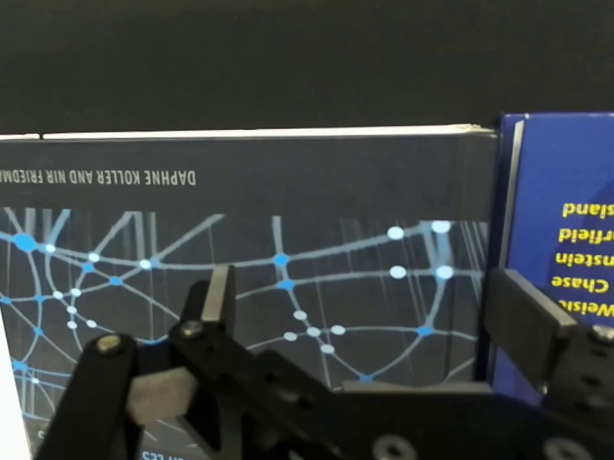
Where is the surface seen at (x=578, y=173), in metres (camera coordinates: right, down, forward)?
(0.083, -0.018, 0.148)

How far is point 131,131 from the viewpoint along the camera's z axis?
8.79 inches

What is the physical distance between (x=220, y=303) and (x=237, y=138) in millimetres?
68

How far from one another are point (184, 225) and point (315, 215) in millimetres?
53

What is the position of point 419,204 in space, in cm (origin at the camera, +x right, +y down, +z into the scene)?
(3.8, -0.9, 15.9)

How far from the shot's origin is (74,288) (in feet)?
0.650

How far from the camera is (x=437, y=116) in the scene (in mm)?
194

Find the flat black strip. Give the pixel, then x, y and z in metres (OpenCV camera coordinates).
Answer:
(247, 61), at (-0.027, -0.076, 0.202)

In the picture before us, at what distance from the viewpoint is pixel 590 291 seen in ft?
0.505

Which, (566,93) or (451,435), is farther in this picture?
(566,93)

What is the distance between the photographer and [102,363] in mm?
97

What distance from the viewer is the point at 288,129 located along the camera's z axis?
8.06 inches

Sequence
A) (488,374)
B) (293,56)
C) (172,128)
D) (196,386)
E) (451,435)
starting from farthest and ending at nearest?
(172,128) → (293,56) → (488,374) → (196,386) → (451,435)

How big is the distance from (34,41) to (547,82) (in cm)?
23.8

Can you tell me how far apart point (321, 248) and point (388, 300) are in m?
0.031

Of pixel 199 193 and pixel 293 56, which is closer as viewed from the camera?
pixel 199 193

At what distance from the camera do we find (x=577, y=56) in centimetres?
18.1

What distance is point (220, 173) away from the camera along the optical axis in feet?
0.558
